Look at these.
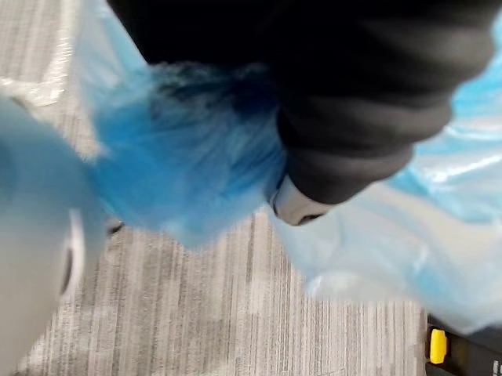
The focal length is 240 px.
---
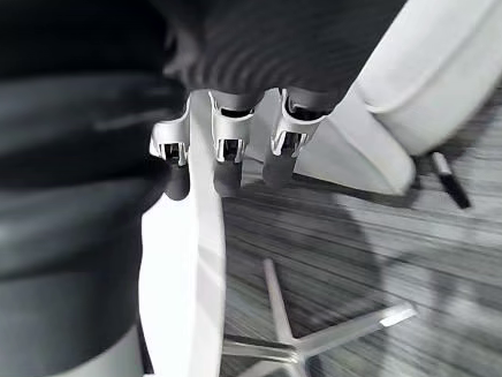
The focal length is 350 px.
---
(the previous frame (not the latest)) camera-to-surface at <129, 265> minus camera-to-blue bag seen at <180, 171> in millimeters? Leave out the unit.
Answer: 391
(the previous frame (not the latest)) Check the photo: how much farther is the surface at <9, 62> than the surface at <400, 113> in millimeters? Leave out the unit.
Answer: 379
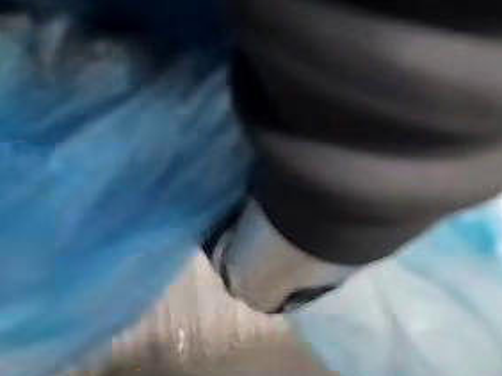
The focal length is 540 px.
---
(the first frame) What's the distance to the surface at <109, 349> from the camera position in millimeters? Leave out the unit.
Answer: 473
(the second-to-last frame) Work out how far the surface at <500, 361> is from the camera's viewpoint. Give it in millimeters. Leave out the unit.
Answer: 524
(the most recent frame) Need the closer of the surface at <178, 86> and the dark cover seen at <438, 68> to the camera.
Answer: dark cover seen at <438, 68>
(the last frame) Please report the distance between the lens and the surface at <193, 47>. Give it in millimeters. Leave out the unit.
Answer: 96
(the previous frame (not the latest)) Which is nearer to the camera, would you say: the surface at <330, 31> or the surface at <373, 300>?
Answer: surface at <330, 31>
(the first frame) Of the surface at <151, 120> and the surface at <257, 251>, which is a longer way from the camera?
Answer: surface at <257, 251>
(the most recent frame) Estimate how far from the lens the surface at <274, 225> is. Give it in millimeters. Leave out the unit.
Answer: 85
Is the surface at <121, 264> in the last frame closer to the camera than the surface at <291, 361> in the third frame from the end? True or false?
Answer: true
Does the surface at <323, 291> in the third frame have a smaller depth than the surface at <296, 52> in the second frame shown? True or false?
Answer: false
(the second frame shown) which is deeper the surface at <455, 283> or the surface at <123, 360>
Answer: surface at <455, 283>
